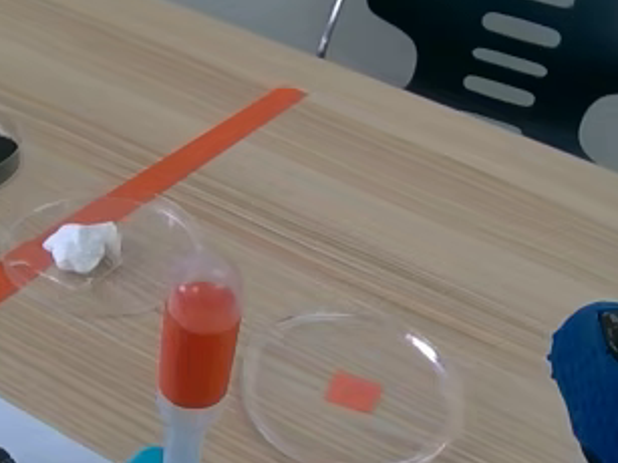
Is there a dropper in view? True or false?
True.
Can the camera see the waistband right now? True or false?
False.
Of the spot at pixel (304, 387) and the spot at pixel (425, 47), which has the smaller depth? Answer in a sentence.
The spot at pixel (304, 387) is closer to the camera.
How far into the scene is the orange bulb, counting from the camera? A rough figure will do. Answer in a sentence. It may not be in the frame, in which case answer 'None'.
The orange bulb sits about 0.12 m away.
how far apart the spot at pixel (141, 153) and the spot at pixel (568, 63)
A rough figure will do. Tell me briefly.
0.85 m or so.
